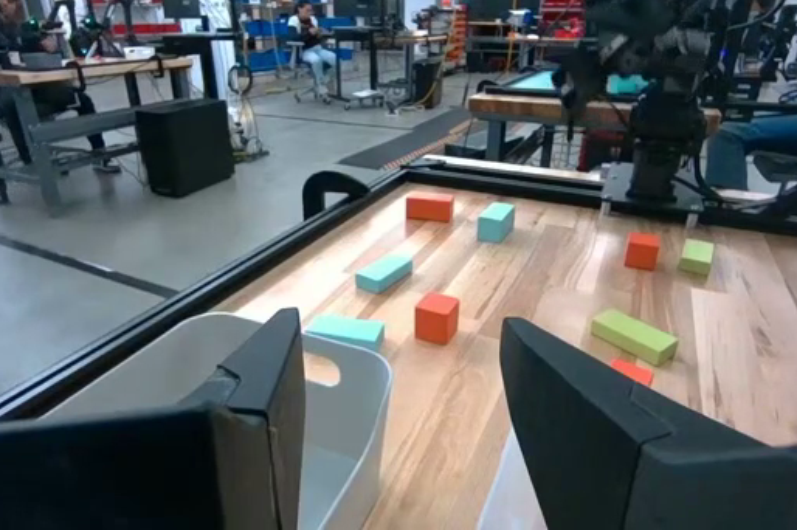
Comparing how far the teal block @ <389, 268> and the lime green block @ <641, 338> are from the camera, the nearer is the lime green block.
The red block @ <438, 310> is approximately 3 centimetres in width.
